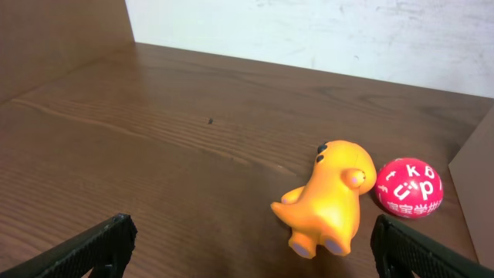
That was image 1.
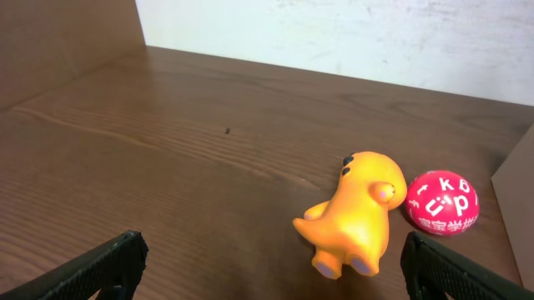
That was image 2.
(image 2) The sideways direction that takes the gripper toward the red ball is right.
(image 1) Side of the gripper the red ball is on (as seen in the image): right
